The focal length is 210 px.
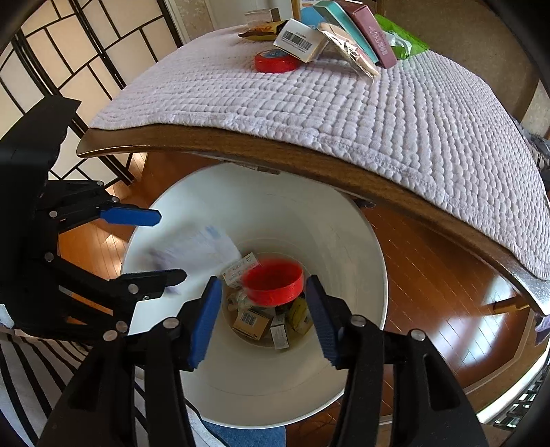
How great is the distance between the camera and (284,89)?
0.497ft

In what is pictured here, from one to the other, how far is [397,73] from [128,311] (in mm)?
329

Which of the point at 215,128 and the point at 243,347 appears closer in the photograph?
the point at 215,128

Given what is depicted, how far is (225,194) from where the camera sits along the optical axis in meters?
0.26

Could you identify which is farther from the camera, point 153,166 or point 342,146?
point 153,166

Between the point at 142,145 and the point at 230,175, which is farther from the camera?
the point at 230,175

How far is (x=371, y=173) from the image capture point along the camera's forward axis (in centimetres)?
11.2

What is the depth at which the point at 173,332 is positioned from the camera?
6.6 cm

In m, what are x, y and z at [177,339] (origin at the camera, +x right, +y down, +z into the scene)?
(-0.032, 0.039, 0.066)

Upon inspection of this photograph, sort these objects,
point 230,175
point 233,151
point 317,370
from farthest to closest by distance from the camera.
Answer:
point 230,175
point 317,370
point 233,151

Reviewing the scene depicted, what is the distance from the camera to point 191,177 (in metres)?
0.23

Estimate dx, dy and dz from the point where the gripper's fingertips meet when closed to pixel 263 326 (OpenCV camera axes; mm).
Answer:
(-4, 133, 229)

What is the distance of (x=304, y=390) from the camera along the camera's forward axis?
0.16 m

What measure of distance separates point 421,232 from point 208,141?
3.885 feet

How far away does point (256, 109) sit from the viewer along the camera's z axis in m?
0.14

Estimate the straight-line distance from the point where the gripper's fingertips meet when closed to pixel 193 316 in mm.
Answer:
58

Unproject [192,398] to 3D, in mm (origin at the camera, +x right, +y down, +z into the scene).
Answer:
(-75, 173, 161)

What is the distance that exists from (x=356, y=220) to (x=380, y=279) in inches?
2.24

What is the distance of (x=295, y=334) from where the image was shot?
0.34 m

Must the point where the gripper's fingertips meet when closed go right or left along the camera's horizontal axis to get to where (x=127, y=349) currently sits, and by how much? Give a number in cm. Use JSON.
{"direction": "left", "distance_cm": 5.1}

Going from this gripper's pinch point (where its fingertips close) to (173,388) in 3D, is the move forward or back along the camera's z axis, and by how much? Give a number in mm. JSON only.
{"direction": "back", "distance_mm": 86}

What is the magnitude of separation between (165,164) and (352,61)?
5.045ft

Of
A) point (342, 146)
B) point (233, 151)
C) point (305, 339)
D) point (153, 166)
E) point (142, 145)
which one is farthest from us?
point (153, 166)

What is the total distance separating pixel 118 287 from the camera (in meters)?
0.10

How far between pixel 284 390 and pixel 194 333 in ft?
0.57

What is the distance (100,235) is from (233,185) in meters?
1.67

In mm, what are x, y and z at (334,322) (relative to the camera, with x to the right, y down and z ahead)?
(28, 36, 76)
